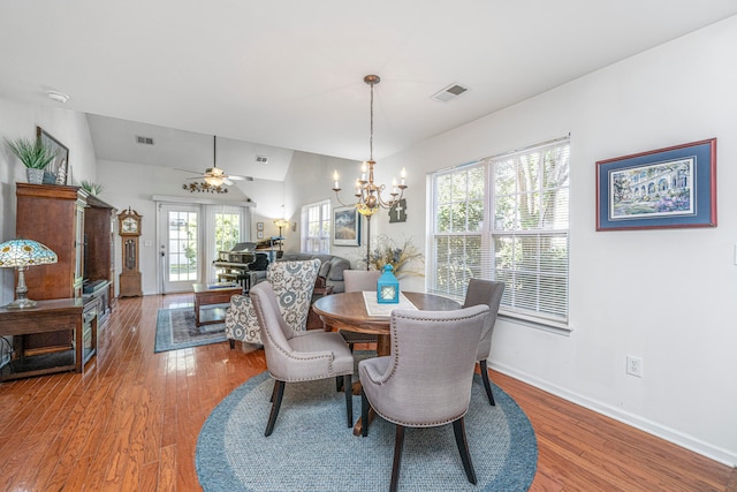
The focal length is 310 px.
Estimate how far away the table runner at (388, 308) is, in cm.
221.1
